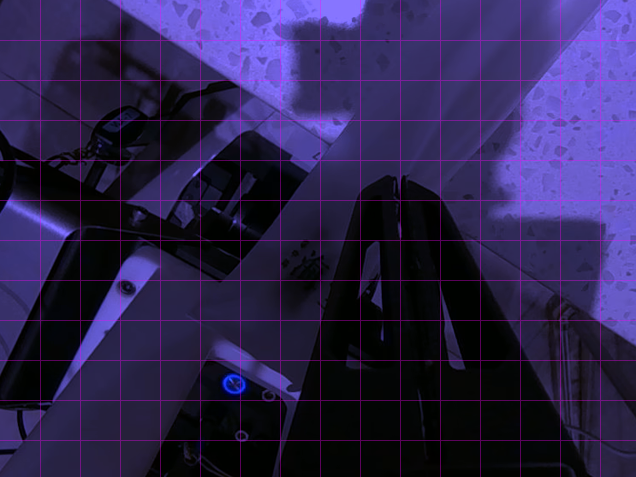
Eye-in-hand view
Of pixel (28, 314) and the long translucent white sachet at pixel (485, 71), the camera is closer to the long translucent white sachet at pixel (485, 71).
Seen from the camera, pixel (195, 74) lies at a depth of 103.6 cm.
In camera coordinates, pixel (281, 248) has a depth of 15.4 cm.
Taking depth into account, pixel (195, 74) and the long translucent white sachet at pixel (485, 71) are 97.8 cm apart.
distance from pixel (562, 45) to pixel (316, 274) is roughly 9.1 cm
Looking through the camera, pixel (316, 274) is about 15.5 cm away.
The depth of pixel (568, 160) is 16.0 cm.
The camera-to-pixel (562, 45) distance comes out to 14.1 cm.
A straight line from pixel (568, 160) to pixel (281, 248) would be 8.9 cm long.
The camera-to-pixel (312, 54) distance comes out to 15.9 cm.
